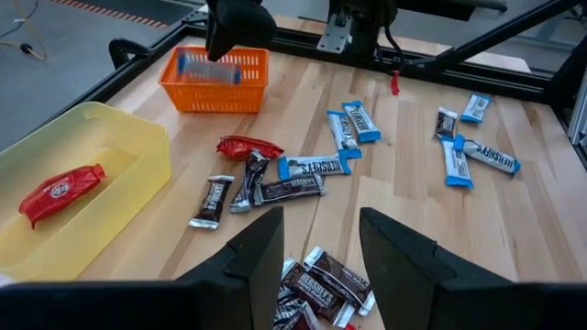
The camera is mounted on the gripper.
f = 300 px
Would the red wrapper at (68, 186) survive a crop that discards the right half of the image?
Yes
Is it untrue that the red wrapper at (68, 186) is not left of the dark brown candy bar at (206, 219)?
Yes
